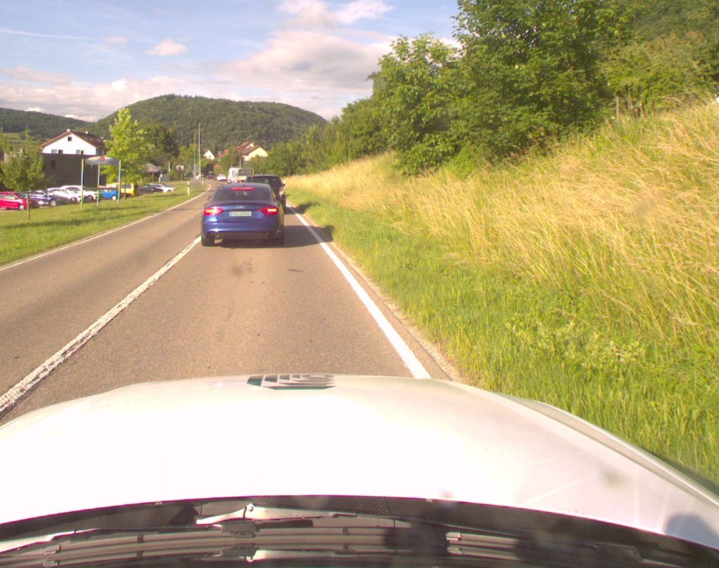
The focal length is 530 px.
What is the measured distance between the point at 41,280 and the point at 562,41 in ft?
40.4

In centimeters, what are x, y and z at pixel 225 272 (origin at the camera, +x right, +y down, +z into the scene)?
(-211, -16, 821)

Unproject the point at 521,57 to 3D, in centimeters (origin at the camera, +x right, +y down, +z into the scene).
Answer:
(447, -618, 1450)

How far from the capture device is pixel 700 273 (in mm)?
5333

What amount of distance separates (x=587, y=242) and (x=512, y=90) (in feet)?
32.6

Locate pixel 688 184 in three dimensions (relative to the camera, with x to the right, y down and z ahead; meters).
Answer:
(4.55, -1.43, 8.02)

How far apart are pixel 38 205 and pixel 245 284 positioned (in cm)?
4125

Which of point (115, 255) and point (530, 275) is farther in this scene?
point (115, 255)

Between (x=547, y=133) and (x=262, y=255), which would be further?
(x=547, y=133)

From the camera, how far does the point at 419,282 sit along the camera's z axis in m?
7.10

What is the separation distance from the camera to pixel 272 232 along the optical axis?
35.0ft

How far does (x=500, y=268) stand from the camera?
7.98 metres

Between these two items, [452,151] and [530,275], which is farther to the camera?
[452,151]

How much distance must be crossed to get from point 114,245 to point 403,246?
6440mm

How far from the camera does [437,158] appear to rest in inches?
906

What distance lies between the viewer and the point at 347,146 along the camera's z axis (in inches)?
1734

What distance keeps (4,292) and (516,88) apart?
14.1 metres

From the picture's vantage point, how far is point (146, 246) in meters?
11.1

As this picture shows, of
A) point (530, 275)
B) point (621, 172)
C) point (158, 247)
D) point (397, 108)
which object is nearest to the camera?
point (530, 275)

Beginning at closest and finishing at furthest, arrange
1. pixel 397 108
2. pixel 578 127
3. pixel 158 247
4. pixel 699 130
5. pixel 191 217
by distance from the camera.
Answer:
pixel 699 130 < pixel 158 247 < pixel 578 127 < pixel 191 217 < pixel 397 108

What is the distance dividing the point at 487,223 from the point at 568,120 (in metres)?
6.55

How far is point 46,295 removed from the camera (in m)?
6.42

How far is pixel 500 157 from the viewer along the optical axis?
1752 cm
